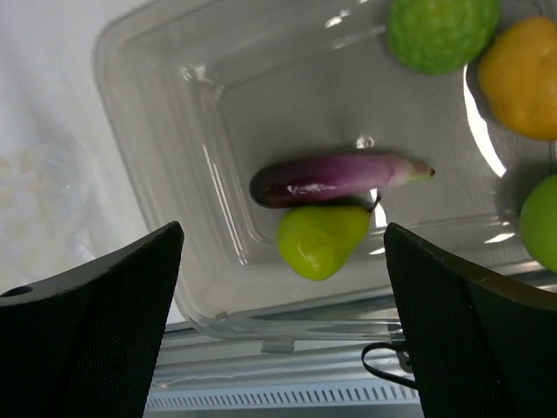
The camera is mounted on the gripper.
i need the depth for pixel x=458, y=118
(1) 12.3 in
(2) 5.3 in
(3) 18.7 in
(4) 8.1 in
(1)
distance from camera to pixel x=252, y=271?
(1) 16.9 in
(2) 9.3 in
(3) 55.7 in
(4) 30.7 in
(1)
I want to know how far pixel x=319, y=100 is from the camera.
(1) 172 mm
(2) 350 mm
(2)
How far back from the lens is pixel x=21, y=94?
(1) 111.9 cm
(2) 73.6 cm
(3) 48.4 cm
(3)
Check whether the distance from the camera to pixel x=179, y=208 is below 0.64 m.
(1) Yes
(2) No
(1)
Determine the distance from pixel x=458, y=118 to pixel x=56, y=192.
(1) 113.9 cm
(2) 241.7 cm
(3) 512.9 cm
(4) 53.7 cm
(4)
